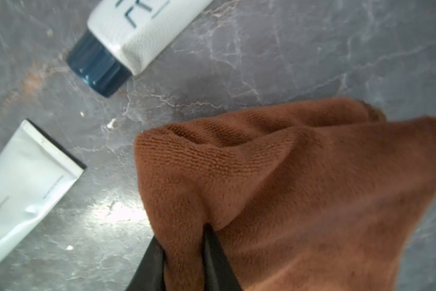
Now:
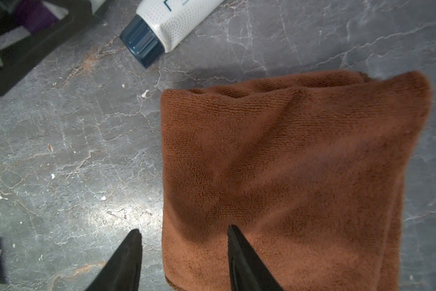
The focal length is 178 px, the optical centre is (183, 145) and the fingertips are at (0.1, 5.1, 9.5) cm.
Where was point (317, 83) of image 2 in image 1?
[318, 118]
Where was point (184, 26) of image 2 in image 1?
[155, 44]
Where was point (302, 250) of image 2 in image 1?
out of view
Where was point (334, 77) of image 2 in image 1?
[337, 110]
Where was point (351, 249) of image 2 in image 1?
out of view
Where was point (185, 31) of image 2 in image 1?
[157, 49]
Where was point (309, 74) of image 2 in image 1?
[308, 104]
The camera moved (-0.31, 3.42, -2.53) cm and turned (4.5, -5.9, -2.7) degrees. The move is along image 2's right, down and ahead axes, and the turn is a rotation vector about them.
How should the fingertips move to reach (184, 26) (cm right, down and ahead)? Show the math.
In image 1: (155, 44)
Lens distortion: small, but non-square pixels can throw off triangulation
Depth ≈ 12.1 cm
Right of the camera ≈ 0.1 cm
Down from the camera ≈ -7.5 cm
From the fingertips = (right, down, depth) - fingertips = (0.1, -7.5, 12.1) - (0.1, 5.1, 9.5) = (0.0, -12.6, 2.6) cm
Between the fingers? no
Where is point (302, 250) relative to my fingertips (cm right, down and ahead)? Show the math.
In image 1: out of view, so can't triangulate
Depth ≈ 11.9 cm
Right of the camera ≈ 8.0 cm
Down from the camera ≈ 6.6 cm
From the fingertips = (right, down, depth) - fingertips = (8.0, 6.6, 11.9) - (0.1, 5.1, 9.5) = (7.9, 1.5, 2.4) cm
Between the fingers? no
